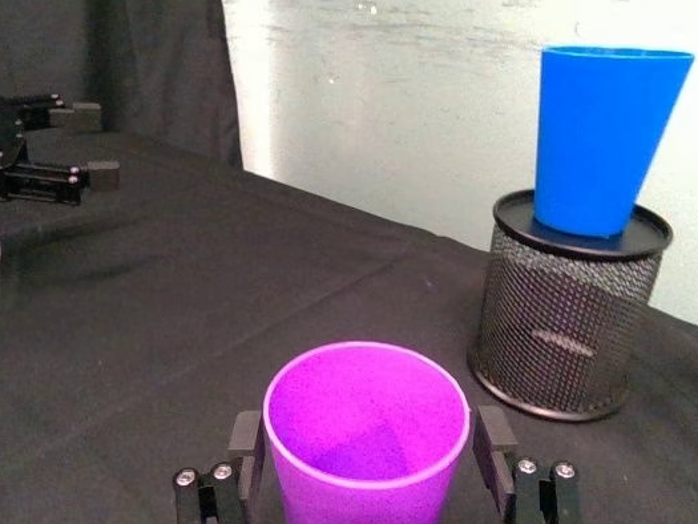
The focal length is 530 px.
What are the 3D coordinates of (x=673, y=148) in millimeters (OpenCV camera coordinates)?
(365, -128, 596)

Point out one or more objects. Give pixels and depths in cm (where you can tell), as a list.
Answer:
- purple cup [366,435]: 20.3 cm
- black mesh holder [567,307]
- blue cup [604,136]: 22.6 cm

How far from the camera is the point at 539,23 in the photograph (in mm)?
641

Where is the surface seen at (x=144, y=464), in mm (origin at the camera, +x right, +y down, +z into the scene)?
(-94, 93, 237)

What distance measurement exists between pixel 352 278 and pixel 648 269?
0.698ft

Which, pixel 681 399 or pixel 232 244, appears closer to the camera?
pixel 681 399

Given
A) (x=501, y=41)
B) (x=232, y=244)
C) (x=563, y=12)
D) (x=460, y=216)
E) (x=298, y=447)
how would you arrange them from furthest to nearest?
(x=460, y=216), (x=501, y=41), (x=563, y=12), (x=232, y=244), (x=298, y=447)

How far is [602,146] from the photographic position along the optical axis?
0.229 meters

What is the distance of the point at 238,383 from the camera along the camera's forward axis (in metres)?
0.291

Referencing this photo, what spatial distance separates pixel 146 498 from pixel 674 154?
2.066 feet

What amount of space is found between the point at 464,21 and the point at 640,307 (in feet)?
1.859

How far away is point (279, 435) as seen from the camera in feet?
0.574

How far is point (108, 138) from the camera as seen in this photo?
77.5cm

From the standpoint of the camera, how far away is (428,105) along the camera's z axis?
2.555 feet

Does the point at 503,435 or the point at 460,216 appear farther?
the point at 460,216

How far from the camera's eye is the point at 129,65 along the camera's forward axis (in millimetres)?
832

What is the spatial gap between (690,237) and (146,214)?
1.984 ft

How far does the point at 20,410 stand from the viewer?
0.869ft
